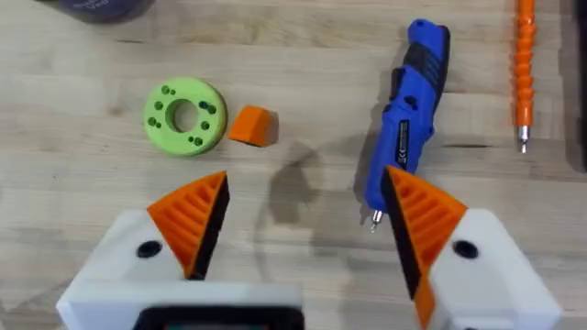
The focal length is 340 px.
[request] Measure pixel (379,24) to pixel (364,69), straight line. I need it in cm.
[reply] 5
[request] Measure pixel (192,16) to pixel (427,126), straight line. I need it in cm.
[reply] 29
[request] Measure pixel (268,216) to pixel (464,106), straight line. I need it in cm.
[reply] 25
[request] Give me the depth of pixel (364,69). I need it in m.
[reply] 0.38
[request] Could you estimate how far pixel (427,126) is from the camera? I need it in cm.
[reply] 34
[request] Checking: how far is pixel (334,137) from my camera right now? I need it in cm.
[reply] 38
